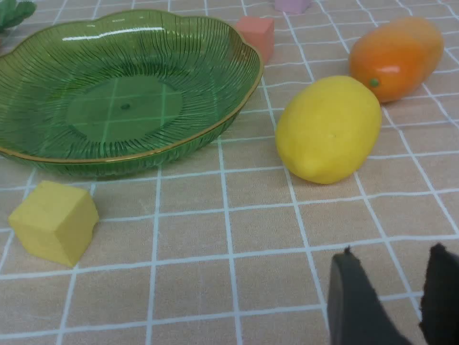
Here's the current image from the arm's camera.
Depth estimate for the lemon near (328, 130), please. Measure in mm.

268

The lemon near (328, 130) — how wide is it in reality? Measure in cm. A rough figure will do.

6

